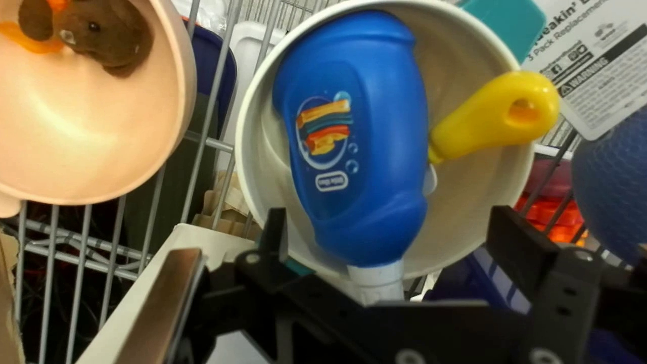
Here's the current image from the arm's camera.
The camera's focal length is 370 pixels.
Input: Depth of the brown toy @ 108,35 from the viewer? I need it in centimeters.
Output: about 16.7 cm
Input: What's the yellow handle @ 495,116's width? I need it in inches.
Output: about 1.0 in
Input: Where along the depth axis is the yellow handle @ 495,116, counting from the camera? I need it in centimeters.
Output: about 13.9 cm
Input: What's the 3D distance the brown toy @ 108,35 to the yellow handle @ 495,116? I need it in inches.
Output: about 6.6 in
